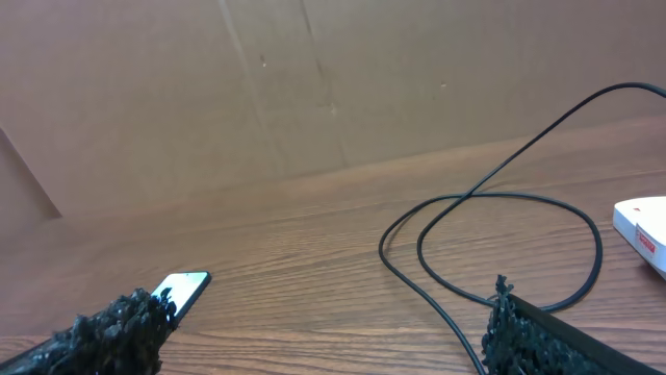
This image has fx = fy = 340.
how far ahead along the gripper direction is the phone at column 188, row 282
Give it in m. 0.279 m
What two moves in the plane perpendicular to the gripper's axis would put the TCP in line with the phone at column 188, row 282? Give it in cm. 18.9 cm left, 23.1 cm down
